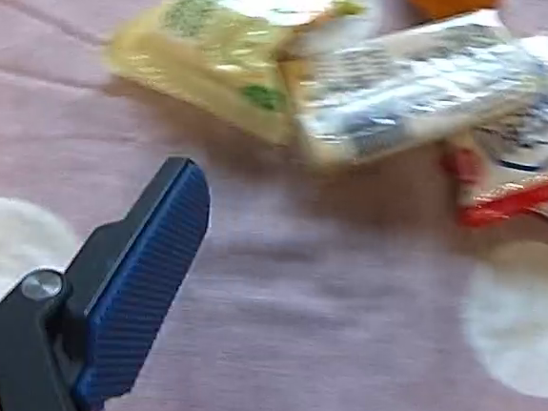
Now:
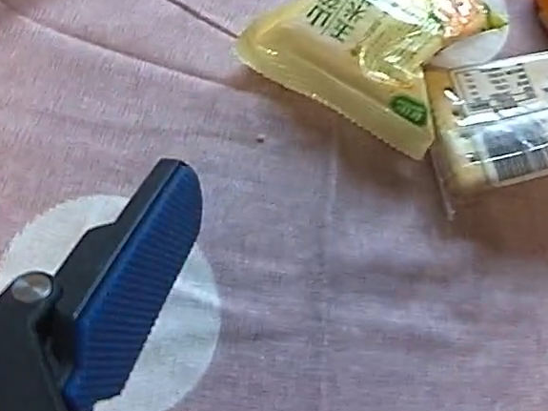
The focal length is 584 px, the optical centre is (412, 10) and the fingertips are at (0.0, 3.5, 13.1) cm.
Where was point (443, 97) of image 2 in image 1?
[299, 84]
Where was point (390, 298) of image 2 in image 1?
[256, 277]
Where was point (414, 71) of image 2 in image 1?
[265, 61]
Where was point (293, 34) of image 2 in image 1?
[151, 39]
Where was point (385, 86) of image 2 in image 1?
[235, 77]
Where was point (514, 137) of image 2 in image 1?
[366, 116]
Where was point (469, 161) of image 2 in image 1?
[324, 141]
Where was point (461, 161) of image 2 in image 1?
[316, 142]
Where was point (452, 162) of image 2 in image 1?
[307, 144]
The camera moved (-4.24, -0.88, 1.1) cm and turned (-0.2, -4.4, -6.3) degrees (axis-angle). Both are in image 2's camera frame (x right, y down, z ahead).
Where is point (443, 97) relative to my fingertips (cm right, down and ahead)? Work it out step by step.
Match in image 1: (299, 84)
Lens distortion: small
Corrected for the turn = (299, 84) rotated by (0.2, 4.4, 6.3) degrees = (338, 71)
Disparity in x = 338 − 443 = -105 px
Pixels from centre = 338 − 412 = -74 px
Depth = (focal length × move right − pixels from centre × move ahead) / disparity = (584 × (-4.24) − (-74) × 1.1) / (-105) = (-2476.16 − (-81.4)) / (-105) = -2394.76 / (-105) = 22.8 cm
Right of the camera = (x − centre x) × depth / focal length = (443 − 412) × 22.8 / 584 = 1.2 cm
Down from the camera = (y − centre y) × depth / focal length = (97 − 10) × 22.8 / 584 = 3.4 cm
Offset = (right, down, depth) − fingertips = (1.2, 3.4, 22.8) − (0.0, 3.5, 13.1) = (1.2, -0.1, 9.7) cm
Between the fingers? no
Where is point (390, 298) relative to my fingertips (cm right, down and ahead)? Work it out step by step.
Match in image 1: (256, 277)
Lens distortion: too large to triangulate
Depth by eye ≈ 17.7 cm
Right of the camera ≈ -0.7 cm
Down from the camera ≈ 9.6 cm
Offset = (right, down, depth) − fingertips = (-0.7, 9.6, 17.7) − (0.0, 3.5, 13.1) = (-0.7, 6.1, 4.6) cm
Between the fingers? no
